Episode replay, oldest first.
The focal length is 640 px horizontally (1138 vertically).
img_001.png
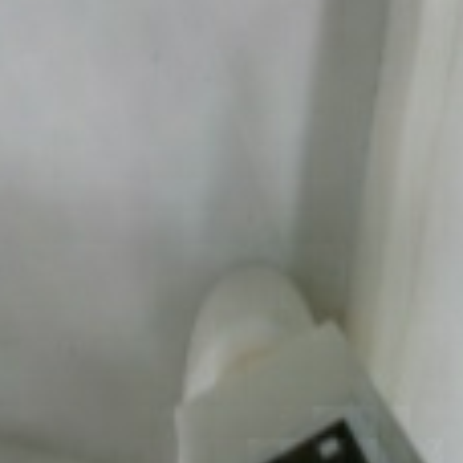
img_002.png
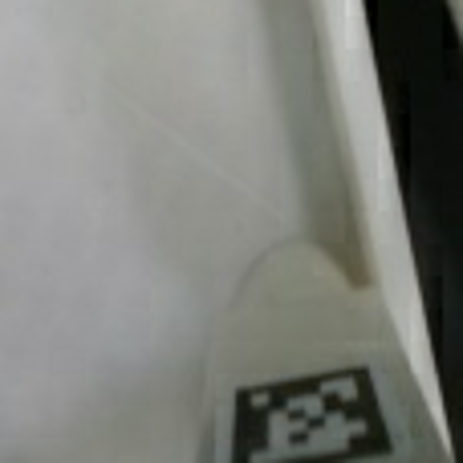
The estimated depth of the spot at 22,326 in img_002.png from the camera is six inches.
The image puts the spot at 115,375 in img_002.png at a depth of six inches.
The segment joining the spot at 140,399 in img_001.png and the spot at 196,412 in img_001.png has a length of two inches.
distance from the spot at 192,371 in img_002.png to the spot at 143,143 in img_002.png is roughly one inch
